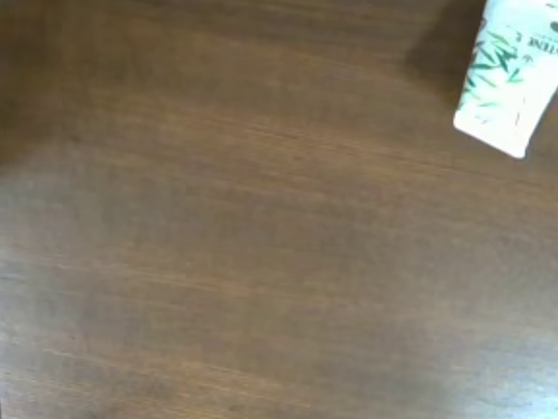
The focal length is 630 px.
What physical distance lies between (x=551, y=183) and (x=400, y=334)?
5.73 inches

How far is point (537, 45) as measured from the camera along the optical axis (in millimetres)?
371

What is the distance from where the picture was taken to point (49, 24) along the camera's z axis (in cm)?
40.9

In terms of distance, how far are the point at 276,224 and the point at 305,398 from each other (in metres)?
0.12

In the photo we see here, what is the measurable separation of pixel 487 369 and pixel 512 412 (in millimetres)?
36

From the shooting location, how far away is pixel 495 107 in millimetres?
375

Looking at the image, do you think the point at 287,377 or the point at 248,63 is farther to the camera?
the point at 287,377

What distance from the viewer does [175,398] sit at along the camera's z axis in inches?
17.35

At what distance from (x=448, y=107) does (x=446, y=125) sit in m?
0.01

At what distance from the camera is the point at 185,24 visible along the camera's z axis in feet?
1.34

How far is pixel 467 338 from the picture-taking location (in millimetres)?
433

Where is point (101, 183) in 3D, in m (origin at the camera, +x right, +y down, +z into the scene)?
(-0.116, -0.018, 0.422)

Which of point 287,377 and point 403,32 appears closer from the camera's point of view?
point 403,32

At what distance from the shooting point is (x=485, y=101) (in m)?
0.38

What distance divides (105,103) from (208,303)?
0.488 feet

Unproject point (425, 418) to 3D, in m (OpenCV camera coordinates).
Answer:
(0.101, 0.143, 0.441)

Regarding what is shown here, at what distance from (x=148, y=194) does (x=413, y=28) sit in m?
0.21

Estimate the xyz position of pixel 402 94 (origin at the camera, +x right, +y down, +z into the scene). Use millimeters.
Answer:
(82, -77, 412)

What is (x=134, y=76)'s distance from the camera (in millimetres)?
413

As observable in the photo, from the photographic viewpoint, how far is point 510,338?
1.419 ft
